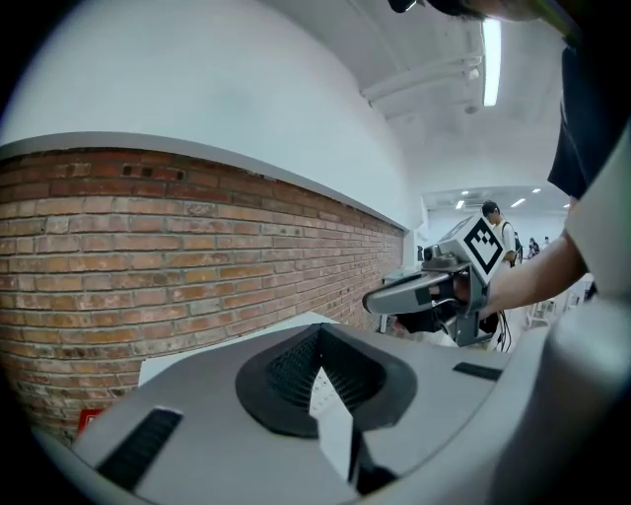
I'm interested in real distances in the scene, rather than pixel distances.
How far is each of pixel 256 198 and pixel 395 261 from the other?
2.186m

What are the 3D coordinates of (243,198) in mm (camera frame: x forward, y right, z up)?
(556, -303, 214)

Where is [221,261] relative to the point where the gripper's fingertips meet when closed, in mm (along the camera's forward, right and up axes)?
(392, -366, 12)

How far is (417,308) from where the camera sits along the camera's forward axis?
0.135 meters

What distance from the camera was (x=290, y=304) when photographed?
73.4 centimetres

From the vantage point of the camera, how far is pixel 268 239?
25.58 inches

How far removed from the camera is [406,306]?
13.9 cm

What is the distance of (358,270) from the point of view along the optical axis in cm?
124.7

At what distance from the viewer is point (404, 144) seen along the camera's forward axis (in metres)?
2.338

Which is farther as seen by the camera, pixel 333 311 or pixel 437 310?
pixel 333 311

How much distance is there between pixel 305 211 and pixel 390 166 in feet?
5.088

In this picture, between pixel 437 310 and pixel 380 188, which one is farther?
pixel 380 188

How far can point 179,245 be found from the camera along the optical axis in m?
0.396

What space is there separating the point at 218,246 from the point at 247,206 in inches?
7.91

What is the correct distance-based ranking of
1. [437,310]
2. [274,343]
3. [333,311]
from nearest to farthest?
[274,343]
[437,310]
[333,311]

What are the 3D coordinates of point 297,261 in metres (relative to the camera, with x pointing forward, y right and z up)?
(0.770, -0.103, -0.057)

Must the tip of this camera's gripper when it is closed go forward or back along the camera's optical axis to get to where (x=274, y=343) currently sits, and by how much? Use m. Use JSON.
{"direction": "back", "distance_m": 0.031}

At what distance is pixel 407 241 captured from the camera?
251.6 centimetres

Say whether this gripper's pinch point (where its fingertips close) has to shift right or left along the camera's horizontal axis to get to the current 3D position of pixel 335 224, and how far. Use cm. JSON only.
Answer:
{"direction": "right", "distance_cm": 12.0}

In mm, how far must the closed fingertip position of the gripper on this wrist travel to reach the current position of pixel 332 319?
987

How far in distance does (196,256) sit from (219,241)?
0.100 meters

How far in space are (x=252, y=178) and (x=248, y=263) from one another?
370mm

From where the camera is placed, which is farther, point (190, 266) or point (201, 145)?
point (190, 266)

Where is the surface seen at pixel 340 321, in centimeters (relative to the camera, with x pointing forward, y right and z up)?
(106.3, 17.9, -53.3)

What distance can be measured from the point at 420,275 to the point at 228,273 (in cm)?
59.2

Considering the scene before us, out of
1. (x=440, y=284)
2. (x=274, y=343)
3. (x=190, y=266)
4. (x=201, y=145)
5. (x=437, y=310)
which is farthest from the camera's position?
(x=190, y=266)

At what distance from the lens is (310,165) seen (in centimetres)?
63.1
